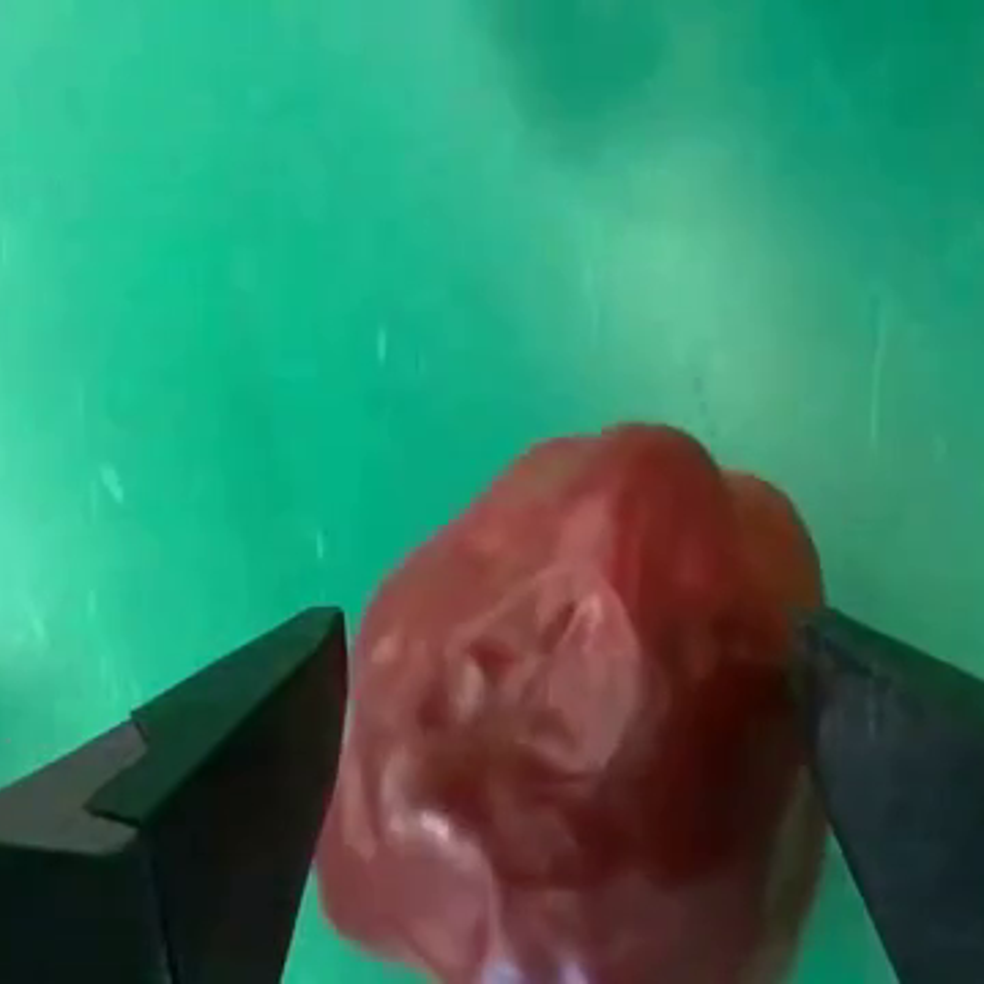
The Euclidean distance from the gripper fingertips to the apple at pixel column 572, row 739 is 1 centimetre.
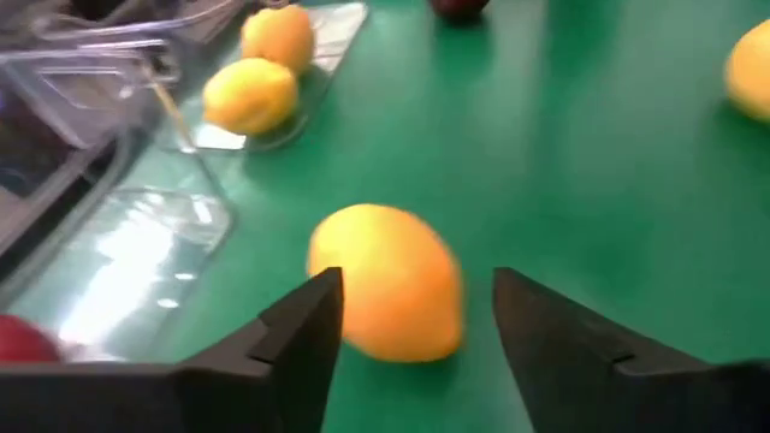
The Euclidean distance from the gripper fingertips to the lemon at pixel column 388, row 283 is 4 centimetres.
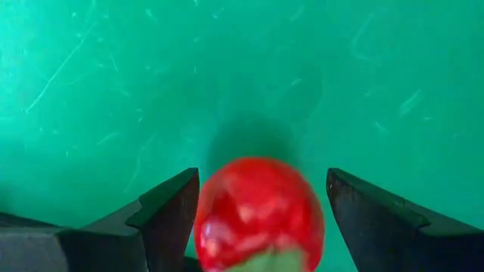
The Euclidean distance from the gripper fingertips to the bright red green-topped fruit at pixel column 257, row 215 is 2 centimetres.
